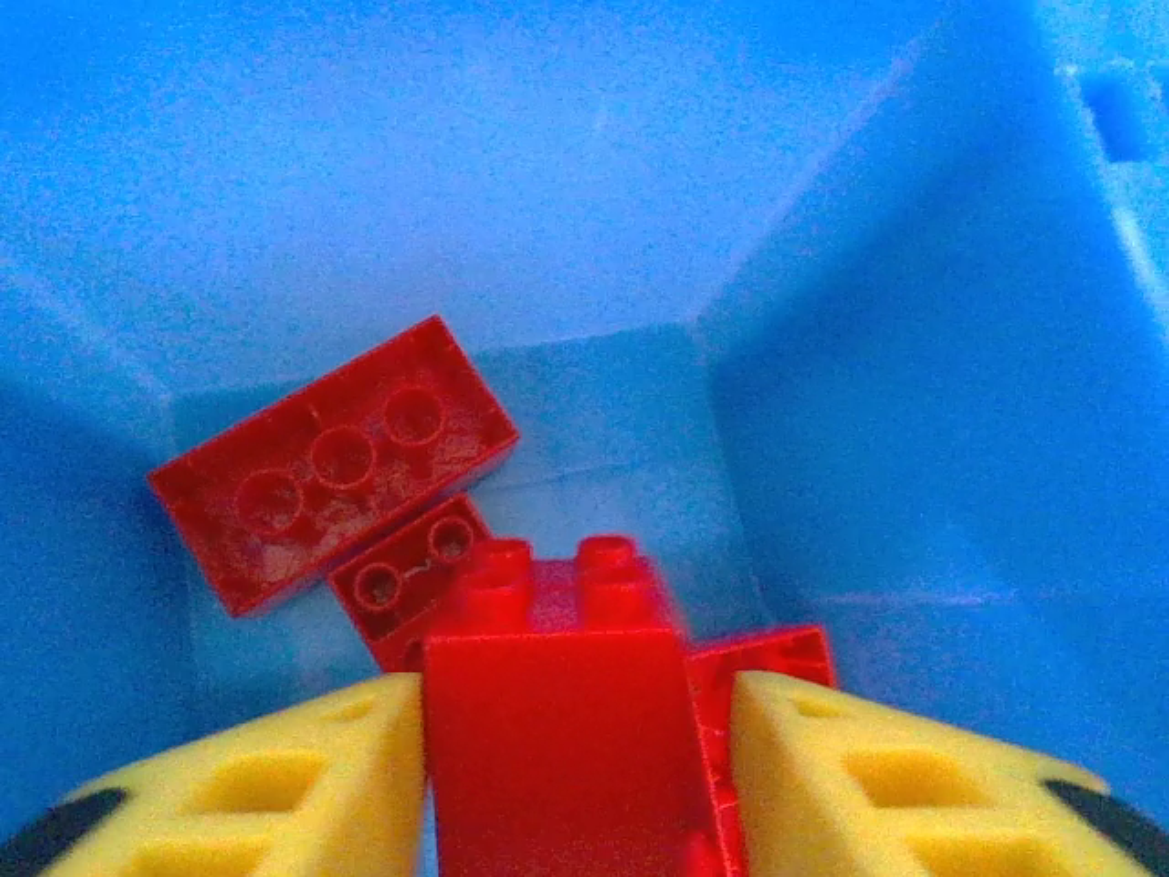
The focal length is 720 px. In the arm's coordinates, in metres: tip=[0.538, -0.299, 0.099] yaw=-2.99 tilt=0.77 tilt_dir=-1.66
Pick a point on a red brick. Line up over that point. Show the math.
Red brick: at (558, 750)
Where the gripper would land: (580, 712)
Error right in the image ≈ -0.005 m
Error up in the image ≈ -0.003 m
Image right, in the arm's axes = (cos(yaw), sin(yaw)) = (cos(-2.99), sin(-2.99)) = (-0.989, -0.151)
Image up, in the arm's axes = (-sin(yaw), cos(yaw)) = (0.151, -0.989)
Move = error right · image right + error up · image up = -0.005 · (-0.989, -0.151) + (-0.003) · (0.151, -0.989) = (0.004, 0.004) m
New position = tip + move = (0.538, -0.299) + (0.004, 0.004) = (0.542, -0.295) m
Length of the move = √(0.004² + 0.004²) = 0.006 m
Lined up before moving (within 0.02 m)? 0.006 < 0.02, so yes
